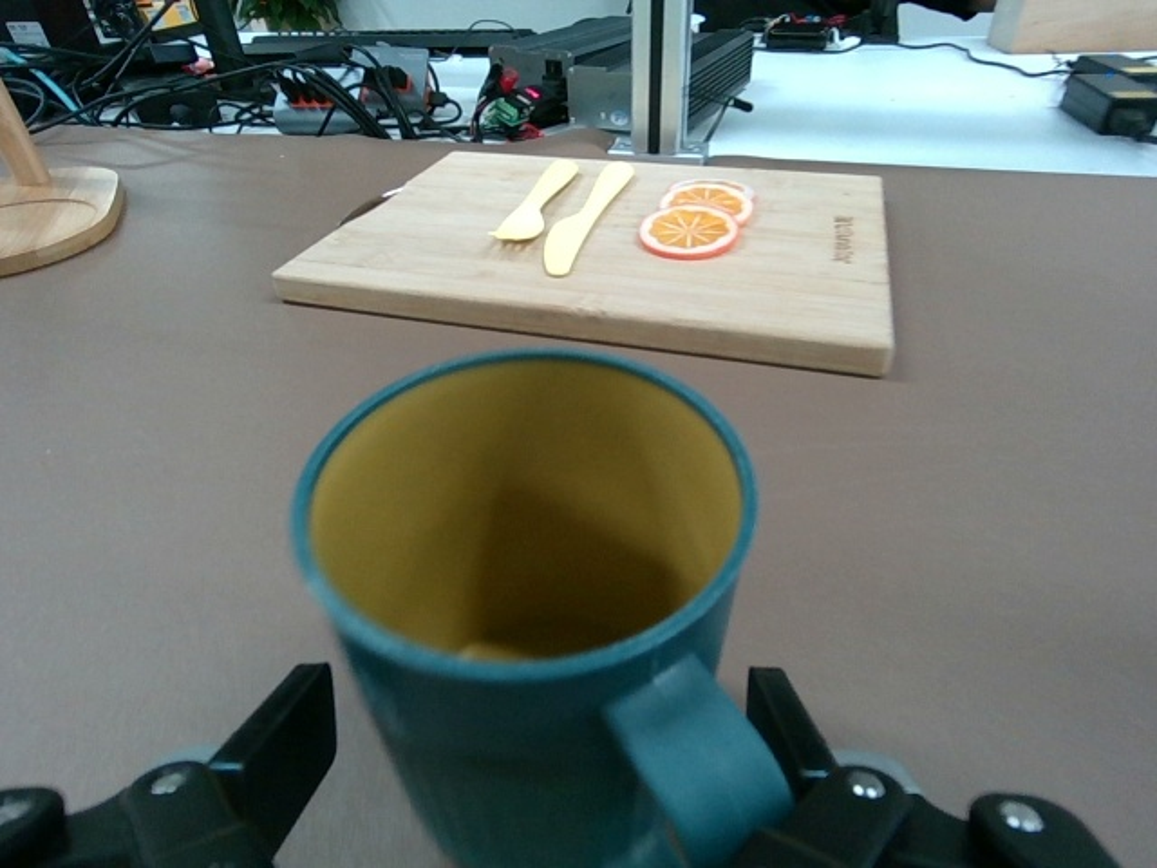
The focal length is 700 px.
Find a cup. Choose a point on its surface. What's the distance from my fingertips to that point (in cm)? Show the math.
Where the fingertips would meet: at (540, 706), depth ≈ 16.4 cm
Cup: at (525, 525), depth ≈ 18.5 cm
Forward = object depth - fingertip depth = 18.5 - 16.4 = 2.1 cm
Right of the fingertips ≈ -0.5 cm
Down from the fingertips ≈ -4.0 cm
Distance = √(forward² + right² + down²) = √(2.1² + (-0.5)² + (-4.0)²) = 4.5 cm
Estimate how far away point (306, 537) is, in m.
0.122
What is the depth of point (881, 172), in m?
0.537
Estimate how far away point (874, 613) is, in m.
0.214
